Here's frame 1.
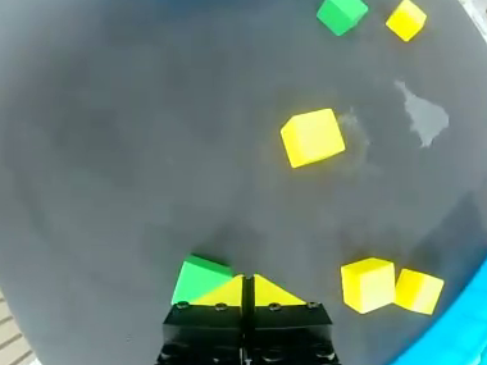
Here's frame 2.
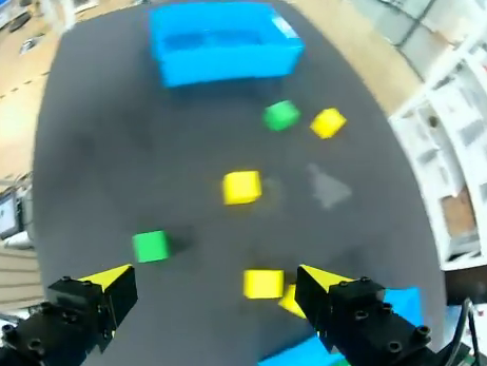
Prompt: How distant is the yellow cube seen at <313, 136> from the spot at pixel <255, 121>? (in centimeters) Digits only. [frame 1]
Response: 4.7

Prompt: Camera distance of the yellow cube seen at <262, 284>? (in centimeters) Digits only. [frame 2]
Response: 21.4

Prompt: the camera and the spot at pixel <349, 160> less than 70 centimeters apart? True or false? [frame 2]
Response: true

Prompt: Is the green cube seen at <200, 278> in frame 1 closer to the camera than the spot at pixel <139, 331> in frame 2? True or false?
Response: true

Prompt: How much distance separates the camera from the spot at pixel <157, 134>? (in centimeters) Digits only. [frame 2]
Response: 28.8

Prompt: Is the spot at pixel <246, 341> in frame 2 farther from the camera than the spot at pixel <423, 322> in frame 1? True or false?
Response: true

